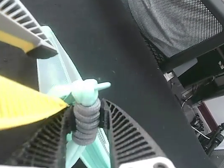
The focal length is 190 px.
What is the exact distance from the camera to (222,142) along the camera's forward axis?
1.70 meters

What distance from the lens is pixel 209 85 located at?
2042 mm

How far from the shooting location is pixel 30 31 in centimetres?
11.3

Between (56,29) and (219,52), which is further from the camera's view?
(219,52)

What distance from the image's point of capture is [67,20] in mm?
395

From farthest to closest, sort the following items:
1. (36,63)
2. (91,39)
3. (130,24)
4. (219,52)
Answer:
(219,52)
(130,24)
(91,39)
(36,63)

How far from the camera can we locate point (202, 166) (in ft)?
1.48

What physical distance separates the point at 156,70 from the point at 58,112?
40.9cm

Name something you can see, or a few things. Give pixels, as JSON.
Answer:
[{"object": "pouch", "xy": [55, 67]}, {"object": "mesh chair", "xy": [171, 22]}]

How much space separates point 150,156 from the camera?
3.36 inches

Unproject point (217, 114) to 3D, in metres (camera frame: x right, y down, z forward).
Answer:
(1.024, 0.297, 1.937)

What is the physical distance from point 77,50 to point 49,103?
0.940 ft

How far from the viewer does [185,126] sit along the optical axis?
47.2cm

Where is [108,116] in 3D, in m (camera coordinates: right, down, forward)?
(-0.002, 0.019, 0.115)

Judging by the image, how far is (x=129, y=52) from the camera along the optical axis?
465mm

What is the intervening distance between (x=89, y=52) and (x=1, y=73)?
17.3 cm

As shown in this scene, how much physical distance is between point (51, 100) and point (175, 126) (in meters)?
0.40

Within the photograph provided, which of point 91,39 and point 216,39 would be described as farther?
point 216,39
